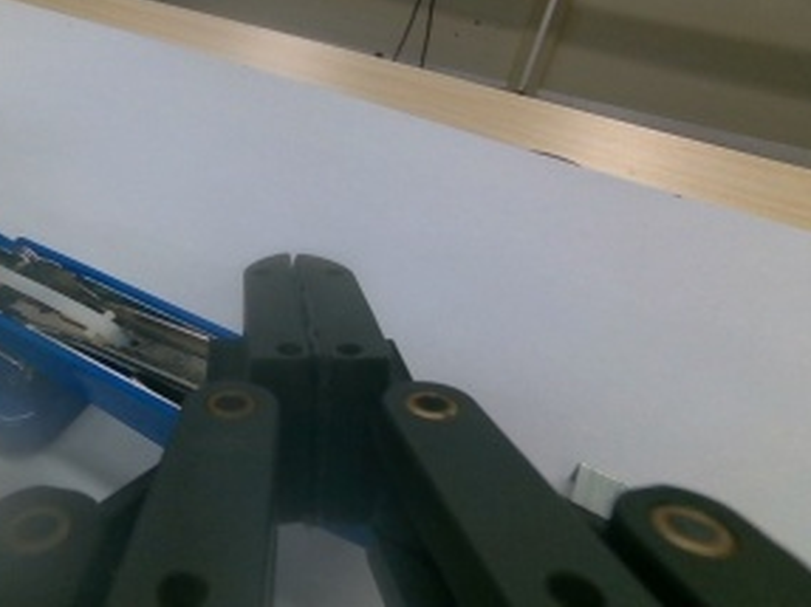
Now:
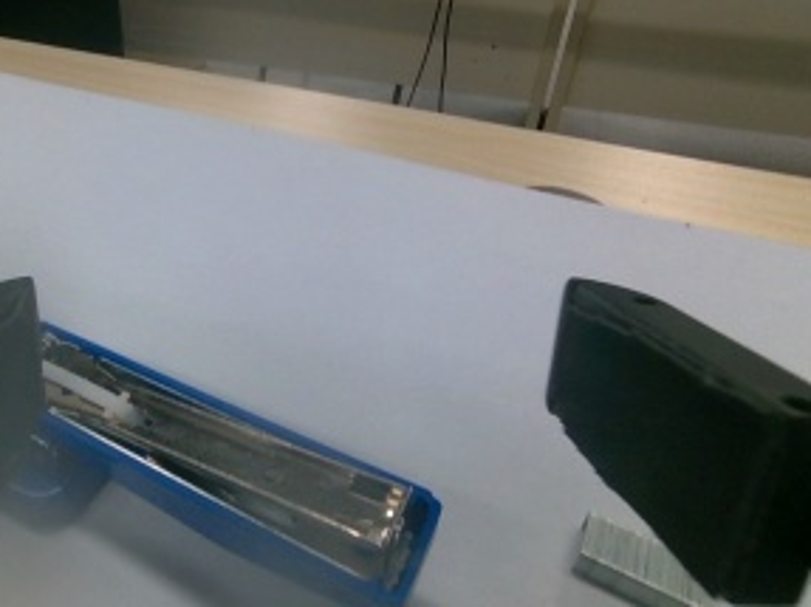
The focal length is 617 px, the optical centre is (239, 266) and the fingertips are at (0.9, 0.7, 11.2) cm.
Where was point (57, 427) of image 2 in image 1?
[34, 343]
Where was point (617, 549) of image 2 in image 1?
[606, 499]
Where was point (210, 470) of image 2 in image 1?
[198, 389]
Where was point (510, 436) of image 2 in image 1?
[500, 380]
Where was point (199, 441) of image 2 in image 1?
[189, 363]
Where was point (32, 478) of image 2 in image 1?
[3, 401]
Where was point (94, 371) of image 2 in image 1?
[76, 289]
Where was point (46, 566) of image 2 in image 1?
[9, 490]
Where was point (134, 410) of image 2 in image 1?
[119, 331]
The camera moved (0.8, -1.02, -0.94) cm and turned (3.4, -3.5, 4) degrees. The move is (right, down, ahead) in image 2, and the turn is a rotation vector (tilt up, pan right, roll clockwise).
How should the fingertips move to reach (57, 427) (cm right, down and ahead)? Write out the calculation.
Match in image 1: (34, 343)
Lens distortion: small
Without the rotation = (34, 343) rotated by (-3.4, 3.5, -4) degrees = (80, 392)
Disparity in y = 392 - 427 = -35 px
Pixels from centre = 392 - 266 = 126 px
Depth = (focal length * move down - pixels from centre * move ahead) / disparity = (617 * (-1.02) - 126 * (-0.94)) / (-35) = (-629.34 - (-118.44)) / (-35) = -510.9 / (-35) = 14.6 cm
Right of the camera = (x - centre x) * depth / focal length = (57 - 239) * 14.6 / 617 = -4.3 cm
Down from the camera = (y - centre y) * depth / focal length = (427 - 266) * 14.6 / 617 = 3.8 cm
From the fingertips = (right, down, depth) - fingertips = (-4.3, 3.8, 14.6) - (0.9, 0.7, 11.2) = (-5.2, 3.1, 3.4) cm
Between the fingers? no
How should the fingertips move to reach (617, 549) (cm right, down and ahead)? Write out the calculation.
Match in image 1: (606, 499)
Lens distortion: small
Without the rotation = (606, 499) rotated by (-3.4, 3.5, -4) degrees = (687, 523)
Disparity in x = 687 - 617 = 70 px
Pixels from centre = 687 - 239 = 448 px
Depth = (focal length * move right - pixels from centre * move ahead) / disparity = (617 * 0.8 - 448 * (-0.94)) / 70 = (493.6 - (-421.12)) / 70 = 914.72 / 70 = 13.1 cm
Right of the camera = (x - centre x) * depth / focal length = (617 - 239) * 13.1 / 617 = 8.0 cm
Down from the camera = (y - centre y) * depth / focal length = (549 - 266) * 13.1 / 617 = 6.0 cm
From the fingertips = (right, down, depth) - fingertips = (8.0, 6.0, 13.1) - (0.9, 0.7, 11.2) = (7.1, 5.3, 1.9) cm
Between the fingers? no
